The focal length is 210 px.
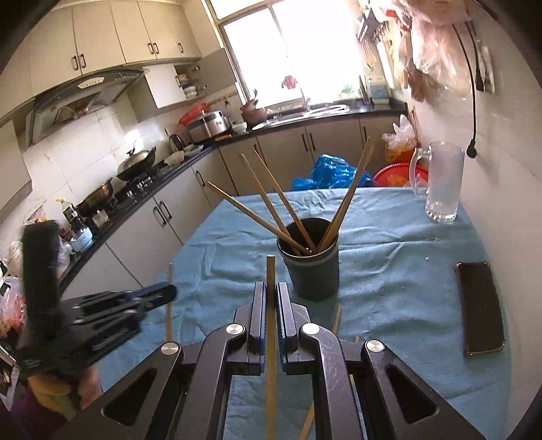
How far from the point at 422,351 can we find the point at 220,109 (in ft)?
7.49

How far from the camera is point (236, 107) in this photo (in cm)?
177.6

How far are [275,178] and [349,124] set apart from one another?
2.308ft

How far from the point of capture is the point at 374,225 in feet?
1.25

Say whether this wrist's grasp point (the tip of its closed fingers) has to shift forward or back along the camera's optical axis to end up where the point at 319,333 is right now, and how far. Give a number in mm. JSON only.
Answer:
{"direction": "back", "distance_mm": 54}

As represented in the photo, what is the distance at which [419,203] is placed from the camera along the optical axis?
38.3 cm

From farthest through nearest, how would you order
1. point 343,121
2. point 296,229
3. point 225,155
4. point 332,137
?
point 225,155
point 332,137
point 343,121
point 296,229

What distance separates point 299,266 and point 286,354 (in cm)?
18.5

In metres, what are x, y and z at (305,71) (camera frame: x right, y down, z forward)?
(0.345, -1.461, 1.433)

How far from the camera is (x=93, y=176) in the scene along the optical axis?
3.453 ft

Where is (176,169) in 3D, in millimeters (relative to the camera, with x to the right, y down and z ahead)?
(-584, -414, 1203)

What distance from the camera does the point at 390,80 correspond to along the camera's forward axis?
94.8cm

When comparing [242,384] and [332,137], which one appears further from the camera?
[332,137]

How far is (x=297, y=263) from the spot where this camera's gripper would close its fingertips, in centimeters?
12.6

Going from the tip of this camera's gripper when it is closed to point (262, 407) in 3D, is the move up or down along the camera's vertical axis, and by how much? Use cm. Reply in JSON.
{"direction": "down", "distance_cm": 17.6}

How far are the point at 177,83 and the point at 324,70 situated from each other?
4.271ft

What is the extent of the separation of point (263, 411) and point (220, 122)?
5.796 ft

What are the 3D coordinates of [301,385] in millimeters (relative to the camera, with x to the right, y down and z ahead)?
(43, 186, 202)

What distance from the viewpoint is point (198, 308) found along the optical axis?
0.35 metres

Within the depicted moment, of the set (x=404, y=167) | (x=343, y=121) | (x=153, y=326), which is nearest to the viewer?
(x=153, y=326)

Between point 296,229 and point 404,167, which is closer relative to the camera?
point 296,229

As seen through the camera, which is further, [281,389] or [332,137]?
[332,137]

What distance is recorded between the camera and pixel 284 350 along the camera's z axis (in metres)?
0.07

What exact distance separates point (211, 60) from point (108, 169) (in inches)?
56.21

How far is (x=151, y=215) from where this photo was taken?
103.8 centimetres

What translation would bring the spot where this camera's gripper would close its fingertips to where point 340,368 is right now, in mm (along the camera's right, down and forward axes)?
(24, 9, -73)

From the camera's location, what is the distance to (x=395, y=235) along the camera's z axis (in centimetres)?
33.8
